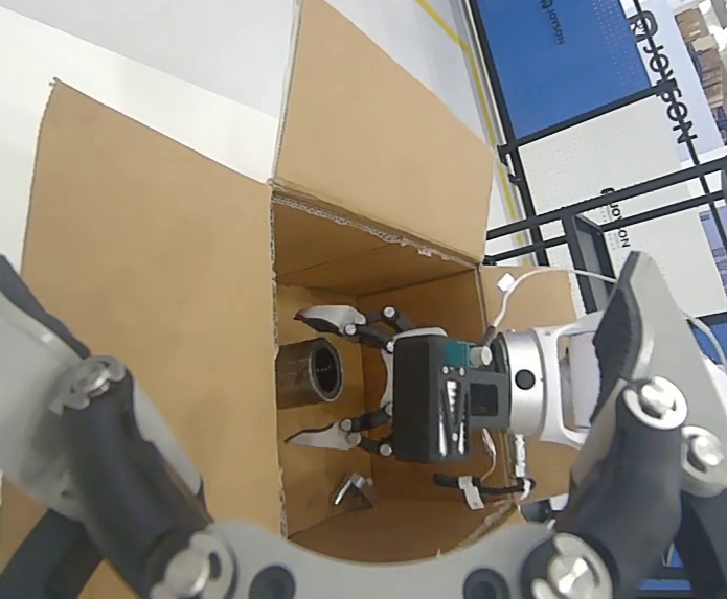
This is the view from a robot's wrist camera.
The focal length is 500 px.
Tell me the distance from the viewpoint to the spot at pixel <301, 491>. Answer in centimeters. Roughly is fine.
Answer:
It's roughly 47 centimeters from the lens.
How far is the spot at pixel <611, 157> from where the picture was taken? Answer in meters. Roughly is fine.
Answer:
It's about 2.99 meters away.
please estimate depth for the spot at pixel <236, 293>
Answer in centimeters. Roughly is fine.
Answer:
23 centimeters or so.
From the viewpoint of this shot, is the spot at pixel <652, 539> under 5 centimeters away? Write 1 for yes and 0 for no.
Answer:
0
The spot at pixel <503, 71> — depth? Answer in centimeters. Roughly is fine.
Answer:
I'd say 335 centimeters.
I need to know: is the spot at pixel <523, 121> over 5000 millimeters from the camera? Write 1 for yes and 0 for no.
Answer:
0
